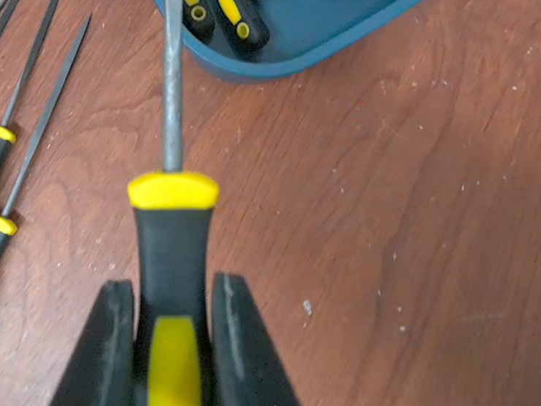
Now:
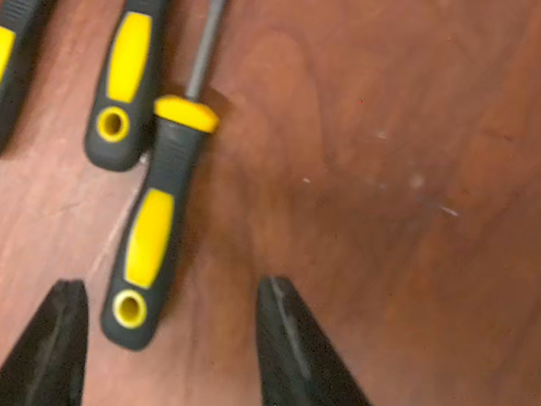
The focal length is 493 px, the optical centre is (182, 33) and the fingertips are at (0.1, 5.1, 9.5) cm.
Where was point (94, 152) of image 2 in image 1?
out of view
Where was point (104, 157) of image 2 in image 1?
out of view
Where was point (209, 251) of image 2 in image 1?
[4, 301]
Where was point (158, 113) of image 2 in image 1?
out of view
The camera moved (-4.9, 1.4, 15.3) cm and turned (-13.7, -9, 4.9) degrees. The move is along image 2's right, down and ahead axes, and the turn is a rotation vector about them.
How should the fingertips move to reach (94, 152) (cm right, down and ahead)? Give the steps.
Same point in image 1: out of view, so can't triangulate
Estimated depth ≈ 12.9 cm
Right of the camera ≈ -2.3 cm
Down from the camera ≈ 2.9 cm
Offset = (right, down, depth) - fingertips = (-2.3, 2.9, 12.9) - (0.1, 5.1, 9.5) = (-2.4, -2.2, 3.4) cm
Between the fingers? no
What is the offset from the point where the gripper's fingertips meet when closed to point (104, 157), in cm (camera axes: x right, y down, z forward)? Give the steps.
Same point in image 1: out of view, so can't triangulate
Estimated depth ≈ 12.8 cm
Right of the camera ≈ -2.0 cm
Down from the camera ≈ 3.0 cm
Offset = (right, down, depth) - fingertips = (-2.0, 3.0, 12.8) - (0.1, 5.1, 9.5) = (-2.1, -2.1, 3.3) cm
Between the fingers? no
